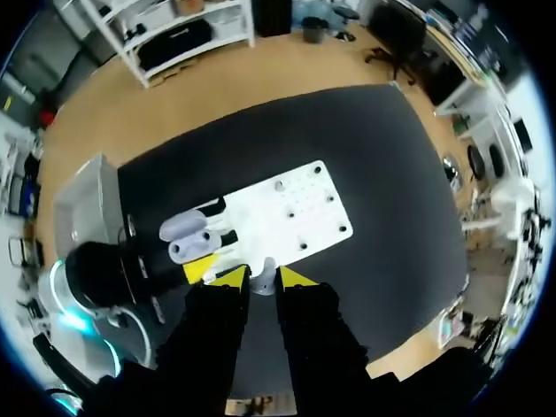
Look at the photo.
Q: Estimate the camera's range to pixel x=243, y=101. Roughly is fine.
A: 122 centimeters.
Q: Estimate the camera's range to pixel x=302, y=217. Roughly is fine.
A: 34 centimeters.
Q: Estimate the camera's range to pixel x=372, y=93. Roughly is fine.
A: 39 centimeters.
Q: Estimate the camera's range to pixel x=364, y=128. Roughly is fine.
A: 37 centimeters.
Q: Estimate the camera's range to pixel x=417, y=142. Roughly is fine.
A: 37 centimeters.
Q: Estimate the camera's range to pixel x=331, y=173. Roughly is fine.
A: 36 centimeters.
